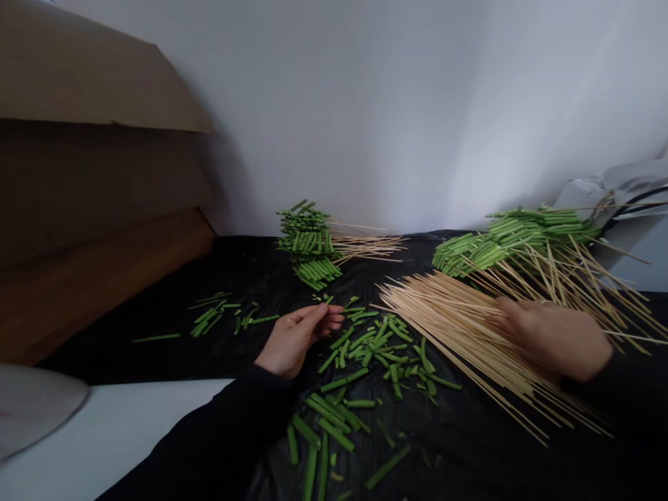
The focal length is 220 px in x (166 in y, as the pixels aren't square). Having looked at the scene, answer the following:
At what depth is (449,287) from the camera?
394 millimetres

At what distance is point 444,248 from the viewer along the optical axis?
1.394 ft

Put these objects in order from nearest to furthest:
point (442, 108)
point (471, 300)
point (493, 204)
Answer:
point (471, 300)
point (442, 108)
point (493, 204)

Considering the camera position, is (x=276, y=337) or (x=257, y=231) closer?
(x=276, y=337)

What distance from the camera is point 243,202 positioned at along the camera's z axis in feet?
1.987

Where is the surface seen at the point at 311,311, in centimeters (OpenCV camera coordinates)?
(-3.0, 11.2, 30.6)

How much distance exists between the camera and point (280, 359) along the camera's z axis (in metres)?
0.246

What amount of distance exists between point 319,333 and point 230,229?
1.666 ft

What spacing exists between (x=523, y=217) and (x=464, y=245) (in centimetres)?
12.6

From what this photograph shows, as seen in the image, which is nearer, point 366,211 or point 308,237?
point 308,237

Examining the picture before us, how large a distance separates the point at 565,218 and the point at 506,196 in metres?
0.207

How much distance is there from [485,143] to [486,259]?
1.152ft

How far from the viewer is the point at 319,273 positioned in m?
0.467

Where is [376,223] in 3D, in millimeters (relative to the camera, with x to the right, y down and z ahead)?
(122, -102, 609)

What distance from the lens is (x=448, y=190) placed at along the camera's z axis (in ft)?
1.713

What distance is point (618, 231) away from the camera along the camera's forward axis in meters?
0.286

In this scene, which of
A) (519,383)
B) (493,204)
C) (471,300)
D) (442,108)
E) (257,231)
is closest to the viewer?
(519,383)

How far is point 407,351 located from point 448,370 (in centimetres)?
5.9

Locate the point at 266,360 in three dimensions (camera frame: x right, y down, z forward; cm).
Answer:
(-7.1, 15.7, 24.9)

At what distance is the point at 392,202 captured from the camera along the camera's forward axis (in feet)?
1.866

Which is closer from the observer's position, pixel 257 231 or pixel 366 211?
pixel 366 211

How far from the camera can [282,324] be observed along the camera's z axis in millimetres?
291

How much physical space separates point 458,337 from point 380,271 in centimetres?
23.3
